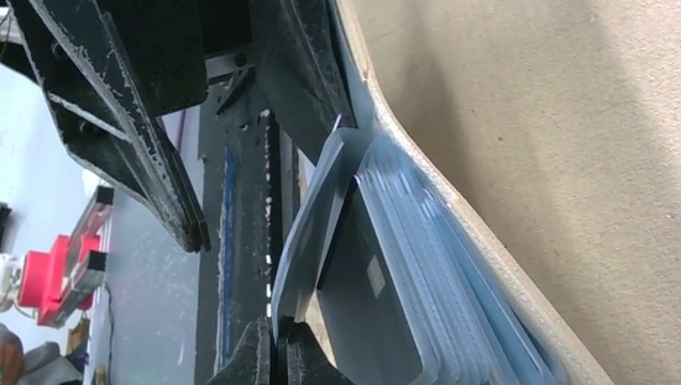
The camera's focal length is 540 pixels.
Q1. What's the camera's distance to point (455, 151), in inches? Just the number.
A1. 8.7

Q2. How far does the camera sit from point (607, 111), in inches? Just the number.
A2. 6.7

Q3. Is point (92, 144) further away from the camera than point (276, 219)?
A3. no

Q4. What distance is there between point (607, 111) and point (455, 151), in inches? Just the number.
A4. 2.4

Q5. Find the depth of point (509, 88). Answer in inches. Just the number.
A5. 8.0

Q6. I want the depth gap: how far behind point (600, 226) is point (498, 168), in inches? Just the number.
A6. 1.4

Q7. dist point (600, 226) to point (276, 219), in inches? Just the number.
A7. 8.6

